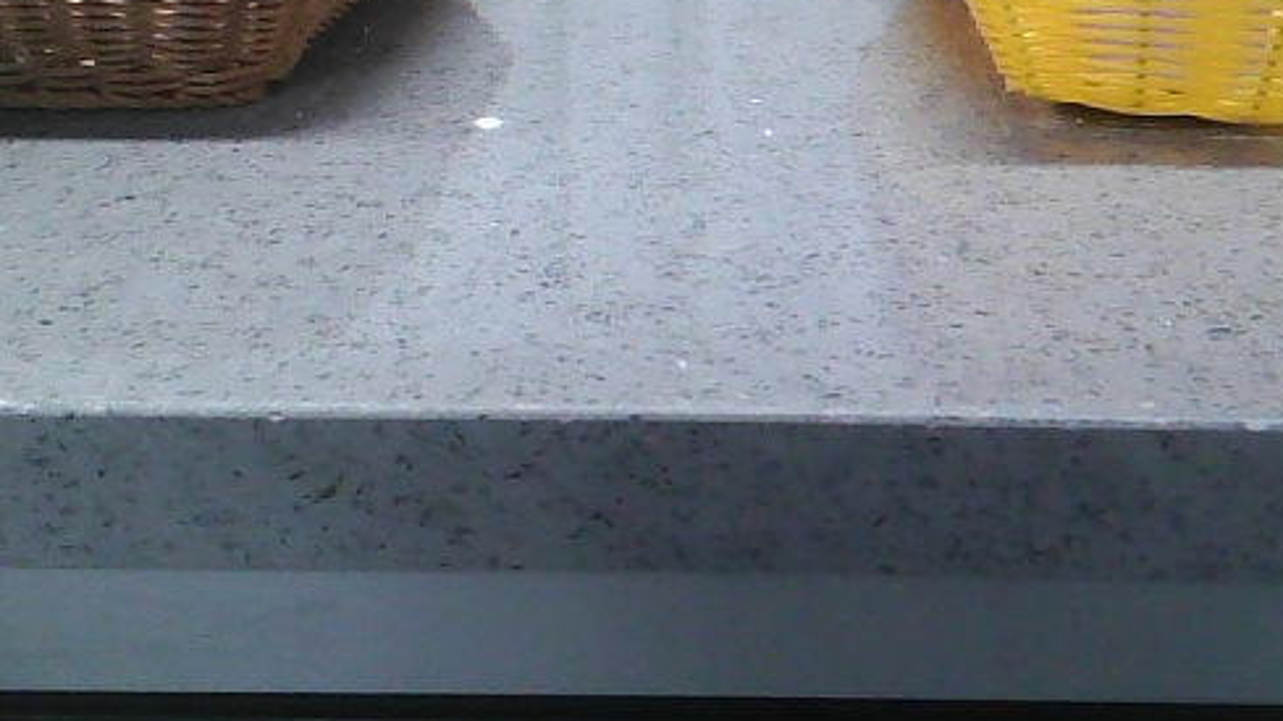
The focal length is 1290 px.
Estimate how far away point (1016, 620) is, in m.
0.295
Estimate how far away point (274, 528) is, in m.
0.263
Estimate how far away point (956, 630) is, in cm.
29.5
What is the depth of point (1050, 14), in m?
0.351
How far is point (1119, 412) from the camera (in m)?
0.252
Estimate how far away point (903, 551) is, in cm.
26.2
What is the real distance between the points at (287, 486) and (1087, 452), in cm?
15.9
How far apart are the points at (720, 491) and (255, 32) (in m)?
0.222
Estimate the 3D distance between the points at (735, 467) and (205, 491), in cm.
10.7
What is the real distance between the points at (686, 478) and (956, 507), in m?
0.054
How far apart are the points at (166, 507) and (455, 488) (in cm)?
6.0
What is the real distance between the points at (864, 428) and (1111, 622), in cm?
9.0
